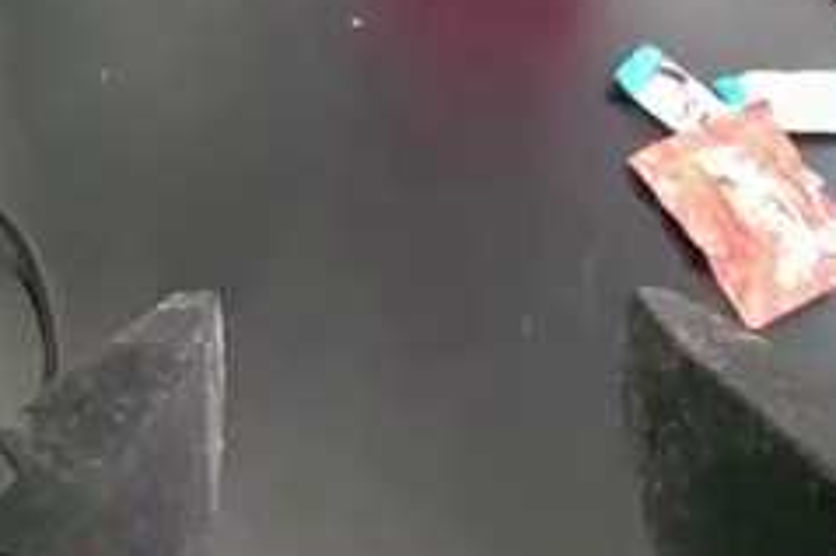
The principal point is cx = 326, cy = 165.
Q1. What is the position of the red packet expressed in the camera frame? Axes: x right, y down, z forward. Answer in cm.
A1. (18.5, 3.8, 45.0)

